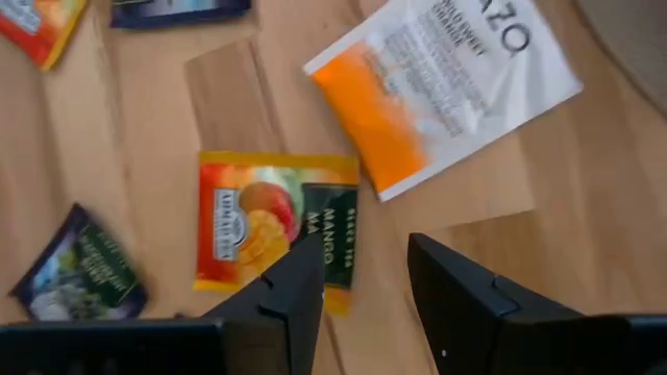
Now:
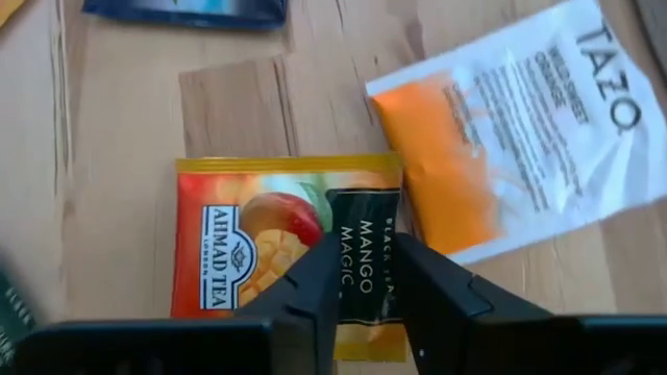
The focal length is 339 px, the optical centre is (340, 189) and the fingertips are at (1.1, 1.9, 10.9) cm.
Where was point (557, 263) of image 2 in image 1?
[479, 174]
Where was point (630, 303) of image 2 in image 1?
[545, 197]
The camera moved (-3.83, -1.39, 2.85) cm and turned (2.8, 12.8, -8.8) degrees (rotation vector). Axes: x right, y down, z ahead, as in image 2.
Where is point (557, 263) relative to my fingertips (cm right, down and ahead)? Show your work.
Match in image 1: (479, 174)
Lens distortion: small
Without the rotation = (479, 174) rotated by (-2.8, -12.8, 8.8) degrees = (396, 206)
Parallax in x = 396 - 557 = -161 px
Pixels from centre = 396 - 340 = 56 px
Depth = (focal length * move right - pixels from centre * move ahead) / parallax = (339 * (-3.83) - 56 * 2.85) / (-161) = (-1298.37 - 159.6) / (-161) = -1457.97 / (-161) = 9.1 cm
Right of the camera = (x - centre x) * depth / focal length = (557 - 340) * 9.1 / 339 = 5.8 cm
Down from the camera = (y - centre y) * depth / focal length = (263 - 189) * 9.1 / 339 = 2.0 cm
Offset = (right, down, depth) - fingertips = (5.8, 2.0, 9.1) - (1.1, 1.9, 10.9) = (4.7, 0.1, -1.8) cm
Would closing now pinch that exact spot? maybe
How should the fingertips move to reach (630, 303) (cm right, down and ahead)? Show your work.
Match in image 1: (545, 197)
Lens distortion: small
Without the rotation = (545, 197) rotated by (-2.8, -12.8, 8.8) degrees = (449, 235)
Parallax in x = 449 - 630 = -181 px
Pixels from centre = 449 - 340 = 109 px
Depth = (focal length * move right - pixels from centre * move ahead) / parallax = (339 * (-3.83) - 109 * 2.85) / (-181) = (-1298.37 - 310.65) / (-181) = -1609.02 / (-181) = 8.9 cm
Right of the camera = (x - centre x) * depth / focal length = (630 - 340) * 8.9 / 339 = 7.6 cm
Down from the camera = (y - centre y) * depth / focal length = (303 - 189) * 8.9 / 339 = 3.0 cm
Offset = (right, down, depth) - fingertips = (7.6, 3.0, 8.9) - (1.1, 1.9, 10.9) = (6.5, 1.1, -2.0) cm
Would closing now pinch that exact spot? no
